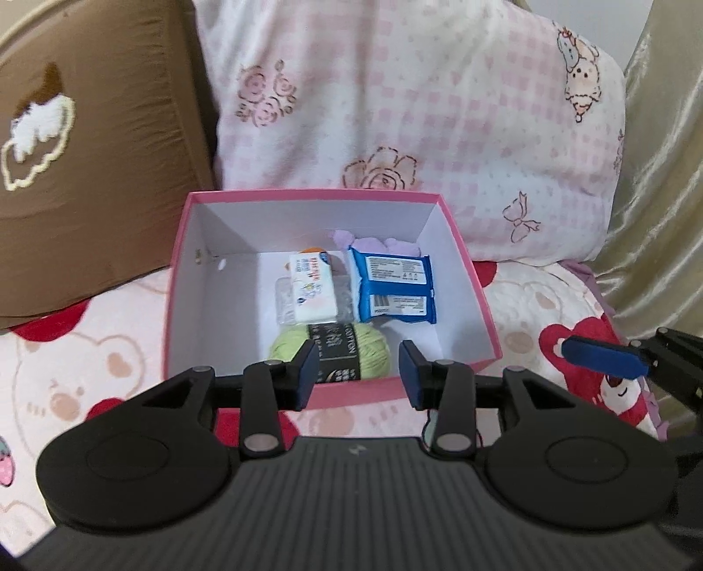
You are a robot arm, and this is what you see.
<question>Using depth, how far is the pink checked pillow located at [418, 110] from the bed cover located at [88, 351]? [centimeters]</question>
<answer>47.8 cm</answer>
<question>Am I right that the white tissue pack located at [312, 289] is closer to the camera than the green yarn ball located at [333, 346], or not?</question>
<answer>No</answer>
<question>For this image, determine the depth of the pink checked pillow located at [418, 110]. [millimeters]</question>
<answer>333 mm</answer>
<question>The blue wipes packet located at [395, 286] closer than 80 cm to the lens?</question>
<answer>Yes</answer>
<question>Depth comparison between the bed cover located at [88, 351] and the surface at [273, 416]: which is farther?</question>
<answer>The bed cover located at [88, 351]</answer>
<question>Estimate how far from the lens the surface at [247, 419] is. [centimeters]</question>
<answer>6.8 cm</answer>
